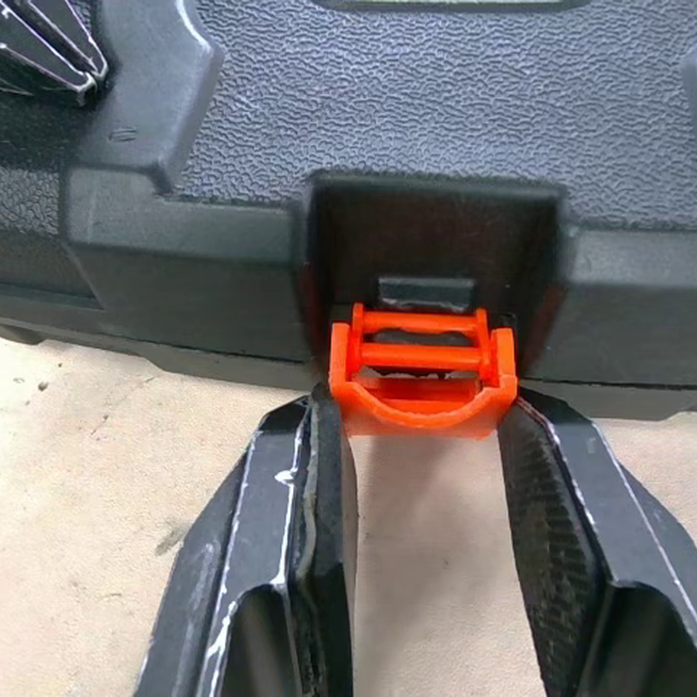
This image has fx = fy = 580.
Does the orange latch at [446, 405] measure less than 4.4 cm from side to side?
Yes.
